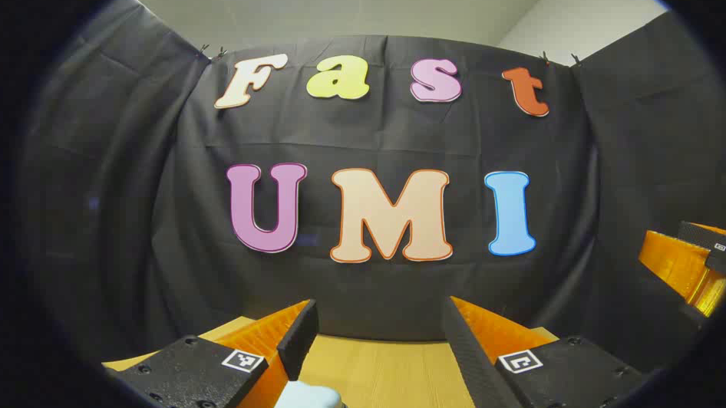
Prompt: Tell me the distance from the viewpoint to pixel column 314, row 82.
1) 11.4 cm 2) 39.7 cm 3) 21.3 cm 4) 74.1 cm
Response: 4

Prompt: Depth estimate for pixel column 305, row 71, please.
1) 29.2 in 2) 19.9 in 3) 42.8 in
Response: 1

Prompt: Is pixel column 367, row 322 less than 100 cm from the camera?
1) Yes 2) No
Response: 1

